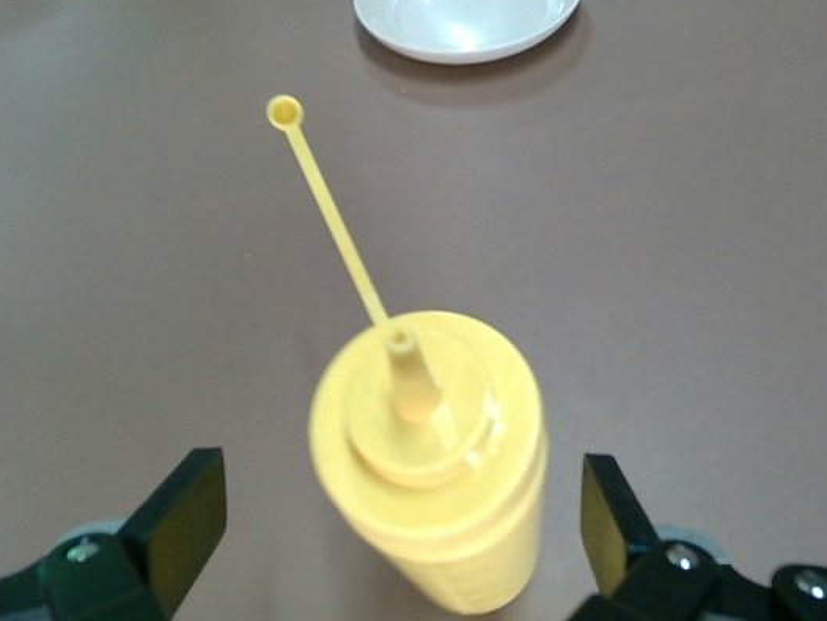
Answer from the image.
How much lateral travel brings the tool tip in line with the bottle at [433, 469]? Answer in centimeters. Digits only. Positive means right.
0.7
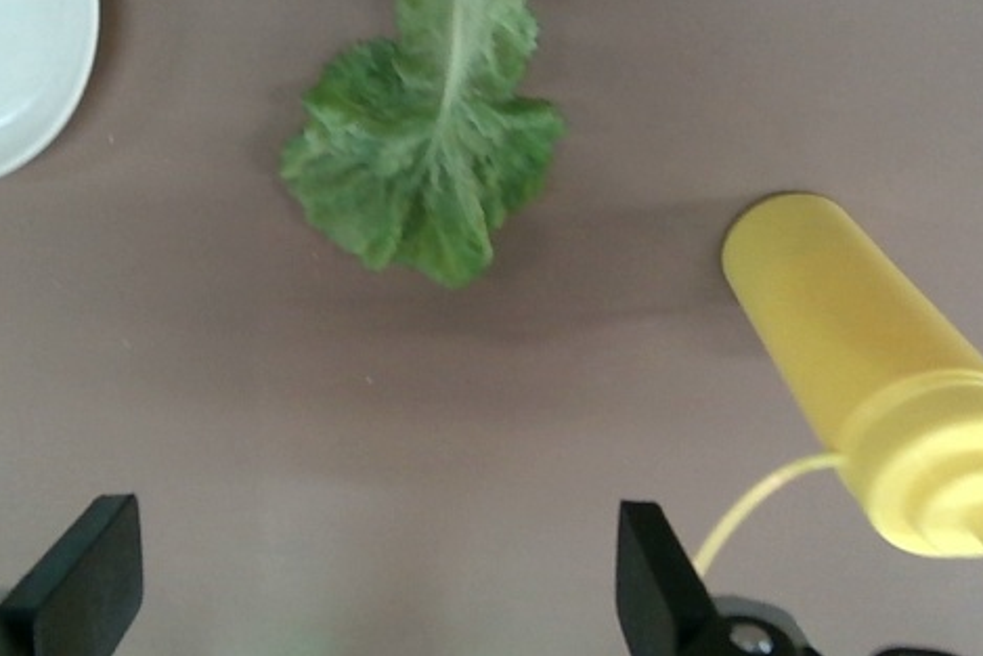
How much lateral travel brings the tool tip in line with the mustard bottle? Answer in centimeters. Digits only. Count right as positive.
16.7
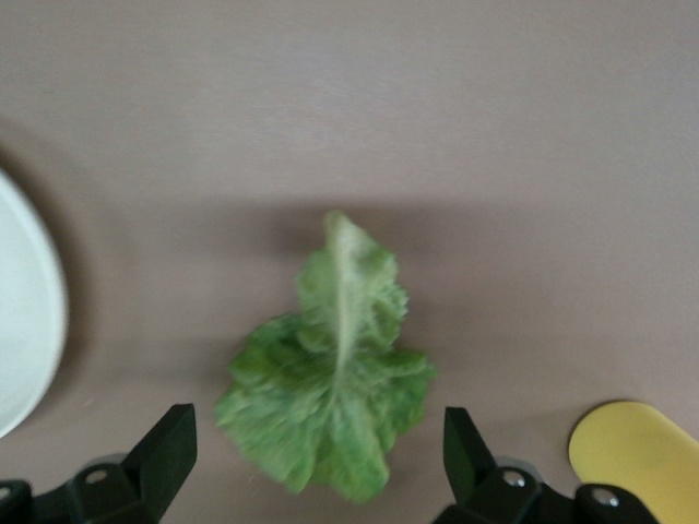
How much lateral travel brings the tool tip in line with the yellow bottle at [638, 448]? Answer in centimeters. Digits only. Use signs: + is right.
16.8
